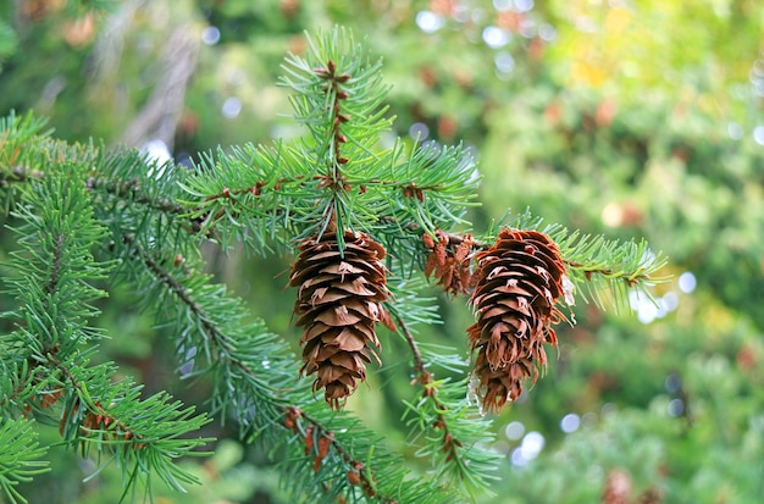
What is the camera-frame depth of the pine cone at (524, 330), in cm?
77.5
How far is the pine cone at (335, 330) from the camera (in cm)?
76.4
